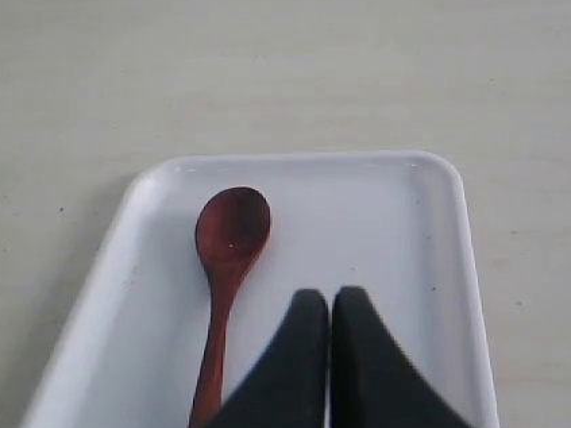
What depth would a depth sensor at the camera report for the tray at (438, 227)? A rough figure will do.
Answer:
Estimated at 0.36 meters.
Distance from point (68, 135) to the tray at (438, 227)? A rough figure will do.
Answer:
Estimated: 0.27 meters.
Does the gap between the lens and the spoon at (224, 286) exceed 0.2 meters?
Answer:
Yes
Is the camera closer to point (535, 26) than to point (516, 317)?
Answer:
No
